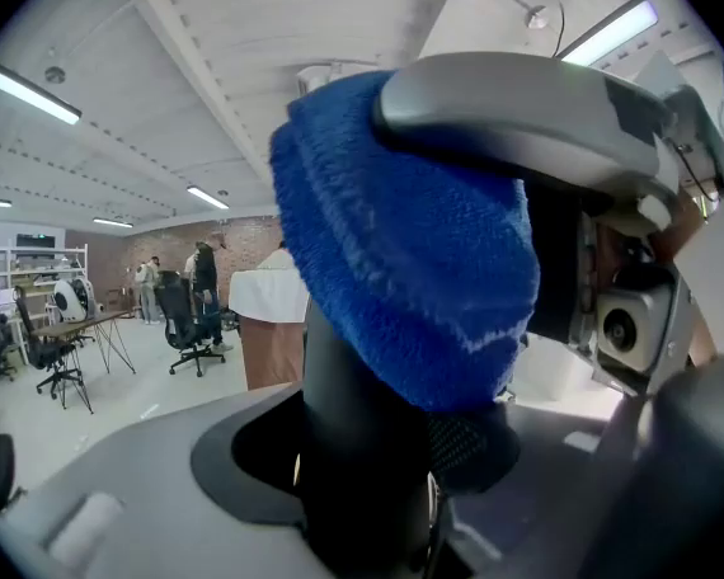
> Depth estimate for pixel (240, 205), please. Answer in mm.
Roughly 3874 mm.
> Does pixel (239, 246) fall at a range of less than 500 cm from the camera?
Yes.
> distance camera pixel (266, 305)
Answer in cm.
Roughly 75.5 cm.
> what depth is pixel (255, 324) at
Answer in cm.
Roughly 78.3 cm.
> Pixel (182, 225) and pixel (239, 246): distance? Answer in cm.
Roughly 174.3 cm.
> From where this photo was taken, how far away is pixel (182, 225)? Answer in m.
Roughly 3.494 m.
